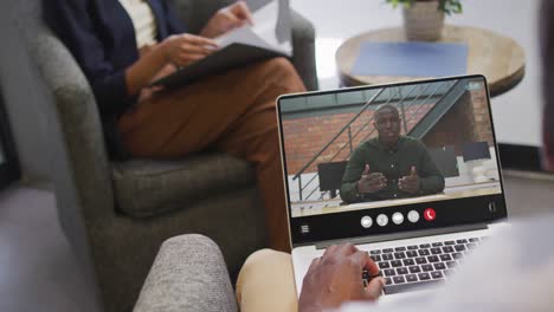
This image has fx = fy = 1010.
The physical width of the laptop located at (391, 151) comes out to 1.3 ft.
